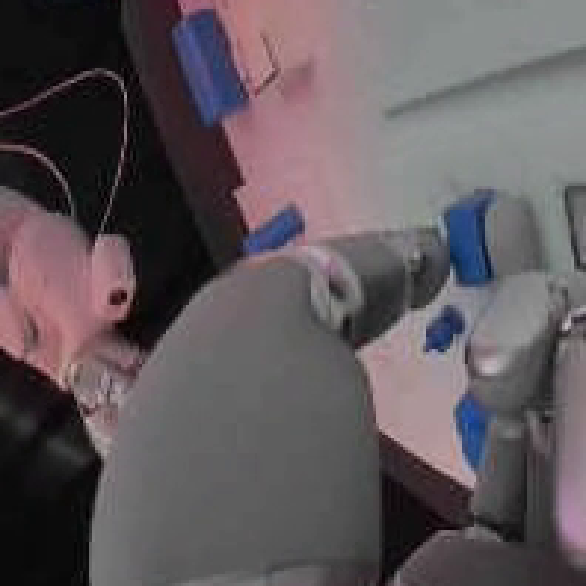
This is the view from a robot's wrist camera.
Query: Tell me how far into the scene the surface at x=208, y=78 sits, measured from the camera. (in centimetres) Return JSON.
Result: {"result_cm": 25.6}
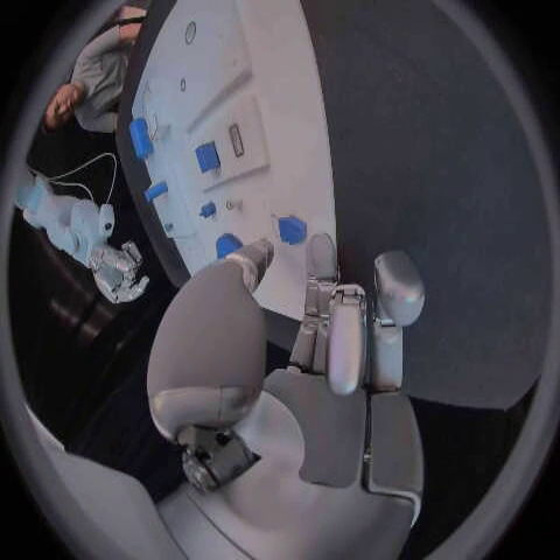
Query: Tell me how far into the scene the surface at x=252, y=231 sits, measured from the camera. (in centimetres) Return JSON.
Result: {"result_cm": 18.0}
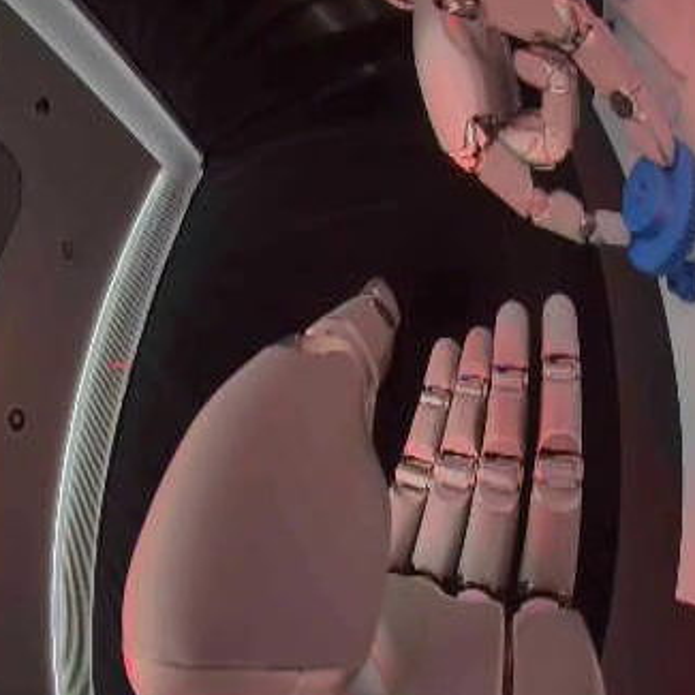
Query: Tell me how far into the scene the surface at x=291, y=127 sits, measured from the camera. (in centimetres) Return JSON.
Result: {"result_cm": 120.7}
